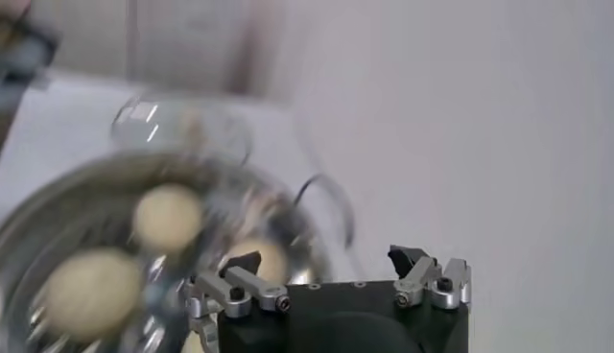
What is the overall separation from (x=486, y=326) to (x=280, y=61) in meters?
0.906

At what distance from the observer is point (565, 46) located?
0.349m

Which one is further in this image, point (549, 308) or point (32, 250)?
point (549, 308)

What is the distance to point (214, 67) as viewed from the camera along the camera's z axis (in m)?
1.098

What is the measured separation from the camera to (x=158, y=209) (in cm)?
36.3

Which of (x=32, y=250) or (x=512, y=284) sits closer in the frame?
(x=32, y=250)

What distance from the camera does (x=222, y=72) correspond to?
1.120 metres

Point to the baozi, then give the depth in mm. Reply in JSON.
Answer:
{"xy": [167, 216], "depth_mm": 364}

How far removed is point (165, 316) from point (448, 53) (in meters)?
0.517

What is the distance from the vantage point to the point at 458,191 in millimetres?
453

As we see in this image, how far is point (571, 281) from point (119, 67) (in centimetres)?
121.0

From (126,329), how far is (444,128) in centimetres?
47.9

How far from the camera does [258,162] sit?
2.414ft

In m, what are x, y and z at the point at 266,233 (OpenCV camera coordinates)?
(-0.056, 0.066, 0.408)

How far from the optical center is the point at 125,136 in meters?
0.625

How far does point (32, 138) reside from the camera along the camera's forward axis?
0.548 meters

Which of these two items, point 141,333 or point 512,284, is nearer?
point 141,333

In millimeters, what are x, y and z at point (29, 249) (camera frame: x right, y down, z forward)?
(-264, 63, 294)
